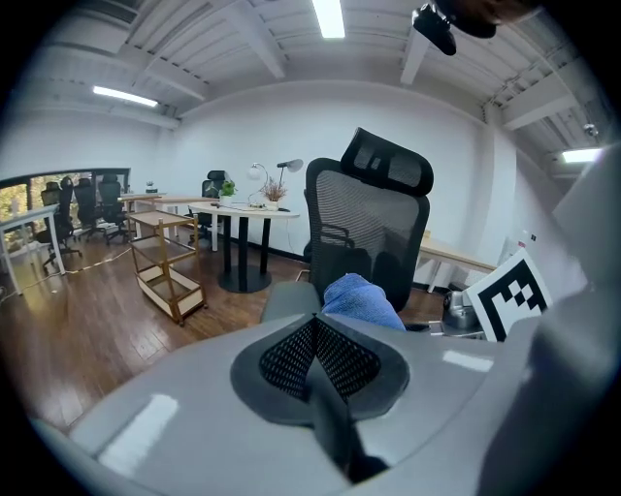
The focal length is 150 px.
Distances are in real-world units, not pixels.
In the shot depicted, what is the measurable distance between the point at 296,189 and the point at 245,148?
1097 mm

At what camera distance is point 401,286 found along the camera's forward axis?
0.51 metres

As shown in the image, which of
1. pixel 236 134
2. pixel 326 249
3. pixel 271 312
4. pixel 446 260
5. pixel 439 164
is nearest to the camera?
pixel 271 312

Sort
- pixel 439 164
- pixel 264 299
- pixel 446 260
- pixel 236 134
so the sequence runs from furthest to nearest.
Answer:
pixel 236 134 → pixel 439 164 → pixel 264 299 → pixel 446 260

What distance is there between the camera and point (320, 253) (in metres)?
0.44

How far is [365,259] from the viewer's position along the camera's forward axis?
47.4cm

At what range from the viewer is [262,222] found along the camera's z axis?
215.2 cm

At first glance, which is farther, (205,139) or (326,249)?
(205,139)

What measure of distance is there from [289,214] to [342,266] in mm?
798

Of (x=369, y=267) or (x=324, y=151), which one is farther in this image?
(x=324, y=151)

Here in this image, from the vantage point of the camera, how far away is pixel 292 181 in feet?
6.14

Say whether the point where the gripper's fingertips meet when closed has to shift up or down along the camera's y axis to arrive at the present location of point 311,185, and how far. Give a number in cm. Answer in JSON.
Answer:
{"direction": "up", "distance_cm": 22.8}

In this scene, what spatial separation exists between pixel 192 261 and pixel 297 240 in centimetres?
141.0

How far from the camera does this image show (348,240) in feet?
1.50

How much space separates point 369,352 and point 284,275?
1.68 m

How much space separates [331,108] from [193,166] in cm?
267.5

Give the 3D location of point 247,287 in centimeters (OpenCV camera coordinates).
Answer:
(-60.3, 42.1, 130.2)

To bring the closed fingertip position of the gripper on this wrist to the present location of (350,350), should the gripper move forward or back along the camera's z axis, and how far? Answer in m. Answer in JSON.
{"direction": "back", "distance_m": 0.039}

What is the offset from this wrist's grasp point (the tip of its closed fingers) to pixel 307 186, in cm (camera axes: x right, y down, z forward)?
(-2.0, -22.4, 31.0)

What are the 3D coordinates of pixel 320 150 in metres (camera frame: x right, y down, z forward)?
(0.122, -1.189, 1.687)

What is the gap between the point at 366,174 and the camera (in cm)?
43.7

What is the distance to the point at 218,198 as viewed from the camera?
2.10m

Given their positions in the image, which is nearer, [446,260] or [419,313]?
[446,260]

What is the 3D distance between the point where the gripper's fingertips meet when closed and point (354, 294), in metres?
0.06

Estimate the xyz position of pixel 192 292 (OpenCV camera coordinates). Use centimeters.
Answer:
(-82.2, 34.0, 82.6)

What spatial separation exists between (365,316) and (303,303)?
0.311 ft

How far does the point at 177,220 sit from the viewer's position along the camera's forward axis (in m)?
0.68
